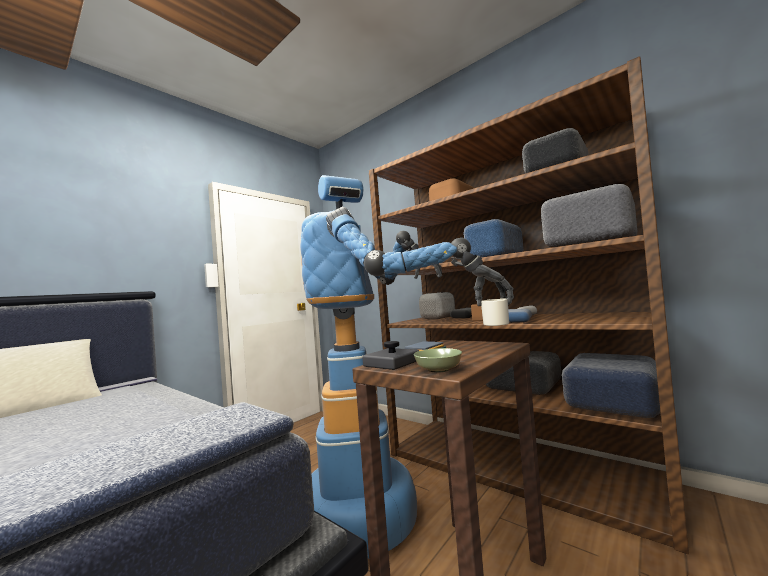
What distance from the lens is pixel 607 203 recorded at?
1399mm

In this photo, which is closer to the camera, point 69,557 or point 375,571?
point 69,557

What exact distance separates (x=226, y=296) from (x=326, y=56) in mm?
1864

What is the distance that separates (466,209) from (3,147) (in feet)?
8.685

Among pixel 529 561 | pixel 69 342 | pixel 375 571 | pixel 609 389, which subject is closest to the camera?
pixel 375 571

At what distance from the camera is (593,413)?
4.810 ft

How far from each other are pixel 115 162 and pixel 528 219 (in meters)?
2.727

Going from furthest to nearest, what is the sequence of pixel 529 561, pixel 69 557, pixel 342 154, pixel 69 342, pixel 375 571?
pixel 342 154
pixel 69 342
pixel 529 561
pixel 375 571
pixel 69 557

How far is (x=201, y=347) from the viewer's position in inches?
96.18

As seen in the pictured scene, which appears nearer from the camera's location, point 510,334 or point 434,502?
point 434,502

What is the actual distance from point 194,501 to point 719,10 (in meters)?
2.838

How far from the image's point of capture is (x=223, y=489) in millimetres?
789

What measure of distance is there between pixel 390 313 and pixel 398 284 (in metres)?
0.278

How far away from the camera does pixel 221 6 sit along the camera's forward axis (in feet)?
4.003

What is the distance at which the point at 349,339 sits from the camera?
1571 millimetres

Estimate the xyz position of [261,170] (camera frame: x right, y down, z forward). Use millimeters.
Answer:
(-1111, -1065, 2933)

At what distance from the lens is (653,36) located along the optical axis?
169.7 centimetres

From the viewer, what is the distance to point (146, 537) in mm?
665

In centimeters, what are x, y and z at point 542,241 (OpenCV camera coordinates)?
(99.9, -29.3, 203.9)

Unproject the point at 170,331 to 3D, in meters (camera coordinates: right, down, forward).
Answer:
(-1.515, 0.309, 2.296)

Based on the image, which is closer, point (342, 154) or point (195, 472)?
point (195, 472)

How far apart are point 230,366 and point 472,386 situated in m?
2.224

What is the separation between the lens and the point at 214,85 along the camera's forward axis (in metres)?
2.350
